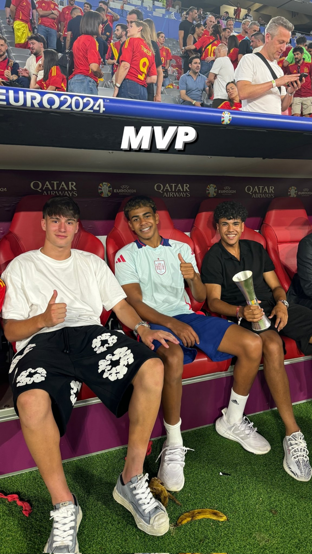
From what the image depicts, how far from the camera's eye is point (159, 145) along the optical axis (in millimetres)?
1768

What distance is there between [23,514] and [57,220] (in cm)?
120

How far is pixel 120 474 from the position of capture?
136cm

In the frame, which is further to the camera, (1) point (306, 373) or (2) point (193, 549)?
(1) point (306, 373)

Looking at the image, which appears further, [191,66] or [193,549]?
[191,66]

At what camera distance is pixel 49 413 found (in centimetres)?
120

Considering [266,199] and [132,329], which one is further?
[266,199]

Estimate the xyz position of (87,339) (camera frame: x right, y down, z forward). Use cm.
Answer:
(-30, 27, 149)

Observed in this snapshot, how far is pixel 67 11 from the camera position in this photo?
1605mm

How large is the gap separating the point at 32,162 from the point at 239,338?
164 centimetres

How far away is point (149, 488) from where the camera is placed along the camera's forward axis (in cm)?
129

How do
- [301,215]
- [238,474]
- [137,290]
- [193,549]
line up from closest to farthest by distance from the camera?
[193,549]
[238,474]
[137,290]
[301,215]

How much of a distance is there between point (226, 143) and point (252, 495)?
1.72 meters

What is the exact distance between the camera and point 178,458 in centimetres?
148

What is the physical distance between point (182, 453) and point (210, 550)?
381 mm

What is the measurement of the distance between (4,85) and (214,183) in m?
1.75

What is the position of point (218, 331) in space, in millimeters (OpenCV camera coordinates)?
(312, 273, 1704)

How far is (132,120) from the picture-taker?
1.59 m

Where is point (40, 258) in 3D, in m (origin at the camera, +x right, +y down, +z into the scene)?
(-0.55, -0.09, 1.62)

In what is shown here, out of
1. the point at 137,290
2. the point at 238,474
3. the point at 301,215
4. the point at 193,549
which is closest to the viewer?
the point at 193,549

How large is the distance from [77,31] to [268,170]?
1.81 m

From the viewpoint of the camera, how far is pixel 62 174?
7.48ft

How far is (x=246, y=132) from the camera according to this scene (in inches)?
73.4
